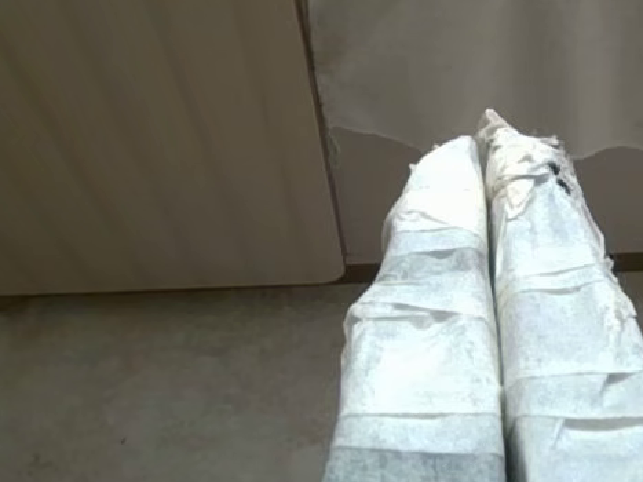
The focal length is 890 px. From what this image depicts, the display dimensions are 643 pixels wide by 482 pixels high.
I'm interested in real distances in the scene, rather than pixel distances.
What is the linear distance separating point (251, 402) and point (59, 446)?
15.7 centimetres

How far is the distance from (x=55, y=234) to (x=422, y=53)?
33.0 centimetres

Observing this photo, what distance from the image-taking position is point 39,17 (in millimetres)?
478

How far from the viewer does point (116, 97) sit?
0.53 m

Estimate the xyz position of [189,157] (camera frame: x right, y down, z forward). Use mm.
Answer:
(-85, -55, 587)

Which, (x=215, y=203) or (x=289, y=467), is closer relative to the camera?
(x=215, y=203)

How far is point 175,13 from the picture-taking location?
471 millimetres

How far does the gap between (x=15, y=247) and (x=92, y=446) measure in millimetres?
173

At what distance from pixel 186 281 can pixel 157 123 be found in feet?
0.71

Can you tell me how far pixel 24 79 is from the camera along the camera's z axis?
52.3 centimetres

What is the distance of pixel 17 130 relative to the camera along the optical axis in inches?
22.30

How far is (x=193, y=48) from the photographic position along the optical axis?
1.620 ft

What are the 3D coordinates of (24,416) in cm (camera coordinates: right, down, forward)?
(-24.2, 14.4, 75.8)

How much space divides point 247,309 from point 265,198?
0.580 ft

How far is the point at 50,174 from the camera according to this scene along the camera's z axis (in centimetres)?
60.9

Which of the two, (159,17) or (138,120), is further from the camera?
(138,120)

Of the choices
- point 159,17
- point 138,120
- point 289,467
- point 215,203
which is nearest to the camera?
point 159,17

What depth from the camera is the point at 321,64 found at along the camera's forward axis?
511 millimetres

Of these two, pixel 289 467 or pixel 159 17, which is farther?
pixel 289 467

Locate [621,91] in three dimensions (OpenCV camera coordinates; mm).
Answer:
(181, -90, 512)

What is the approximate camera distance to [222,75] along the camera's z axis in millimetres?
514

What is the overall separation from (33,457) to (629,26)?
565 mm

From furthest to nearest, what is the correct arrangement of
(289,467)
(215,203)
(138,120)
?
(289,467) → (215,203) → (138,120)
